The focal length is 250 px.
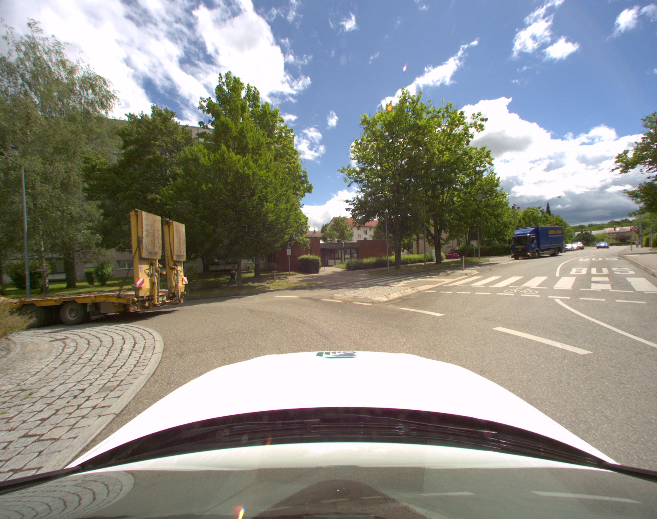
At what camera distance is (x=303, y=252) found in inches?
1181

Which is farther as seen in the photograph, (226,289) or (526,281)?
(226,289)

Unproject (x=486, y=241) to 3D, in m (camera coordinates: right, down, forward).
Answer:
(35.56, -3.77, 56.86)

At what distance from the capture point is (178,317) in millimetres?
8076

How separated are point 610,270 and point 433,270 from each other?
11.2m

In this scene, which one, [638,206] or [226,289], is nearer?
[226,289]

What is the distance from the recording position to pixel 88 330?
6.71 m

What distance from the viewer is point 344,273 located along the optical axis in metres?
23.4

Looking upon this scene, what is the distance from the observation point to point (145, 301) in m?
7.89

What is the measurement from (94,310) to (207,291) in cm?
882

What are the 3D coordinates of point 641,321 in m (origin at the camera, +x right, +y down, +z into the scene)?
(6.17, 1.25, 4.91)

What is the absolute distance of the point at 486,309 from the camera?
256 inches

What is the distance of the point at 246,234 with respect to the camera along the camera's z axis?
16.1 m

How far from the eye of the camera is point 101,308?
7857 mm

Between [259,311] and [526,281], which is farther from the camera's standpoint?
[526,281]

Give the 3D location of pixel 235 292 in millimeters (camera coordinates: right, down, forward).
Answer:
(-5724, 2004, 14338)

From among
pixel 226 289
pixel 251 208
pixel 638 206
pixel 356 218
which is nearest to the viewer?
pixel 251 208

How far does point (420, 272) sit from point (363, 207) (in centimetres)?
749

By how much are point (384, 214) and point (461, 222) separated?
10141 mm

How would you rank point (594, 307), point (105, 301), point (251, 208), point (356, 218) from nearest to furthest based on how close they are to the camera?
point (594, 307), point (105, 301), point (251, 208), point (356, 218)

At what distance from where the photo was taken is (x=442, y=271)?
2022cm

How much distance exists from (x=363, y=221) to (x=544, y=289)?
15.5m

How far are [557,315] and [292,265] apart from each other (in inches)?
1022
